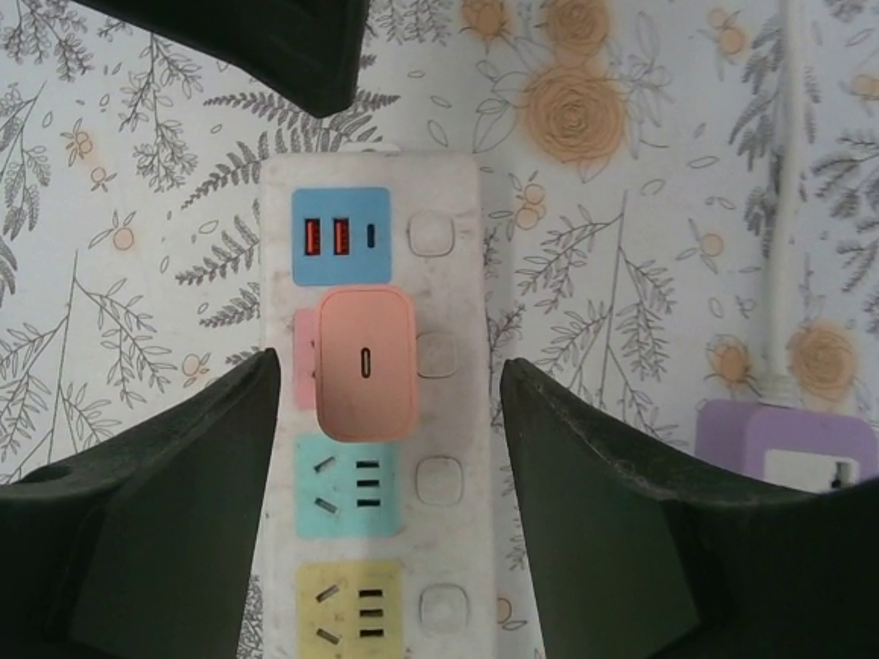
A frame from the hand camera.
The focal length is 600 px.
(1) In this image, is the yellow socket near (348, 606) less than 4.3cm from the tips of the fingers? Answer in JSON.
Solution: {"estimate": false}
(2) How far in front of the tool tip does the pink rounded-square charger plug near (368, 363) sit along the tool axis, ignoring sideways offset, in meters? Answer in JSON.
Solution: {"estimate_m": 0.008}
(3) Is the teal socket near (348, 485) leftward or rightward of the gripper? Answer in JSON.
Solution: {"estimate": "left"}
